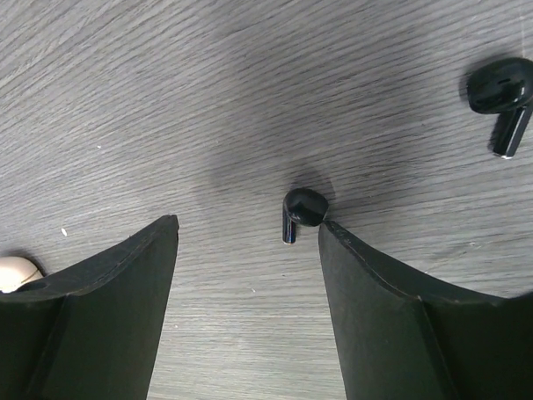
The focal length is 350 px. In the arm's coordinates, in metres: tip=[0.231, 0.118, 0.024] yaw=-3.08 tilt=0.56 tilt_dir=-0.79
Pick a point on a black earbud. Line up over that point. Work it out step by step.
Black earbud: at (500, 87)
Spot straight below the gripper: (259, 214)
Error right in the image: about 0.076 m
Error up in the image: about 0.065 m
Image right, in the arm's axes = (cos(yaw), sin(yaw)) = (cos(-3.08), sin(-3.08)) = (-0.998, -0.062)
Image up, in the arm's axes = (-sin(yaw), cos(yaw)) = (0.062, -0.998)
Move = error right * image right + error up * image up = 0.076 * (-0.998, -0.062) + 0.065 * (0.062, -0.998) = (-0.072, -0.070) m
New position = tip + move = (0.231, 0.118) + (-0.072, -0.070) = (0.159, 0.048) m
Length of the move = sqrt((-0.072)^2 + (-0.070)^2) = 0.100 m
Lined up before moving (within 0.02 m)? 0.100 >= 0.02, so no
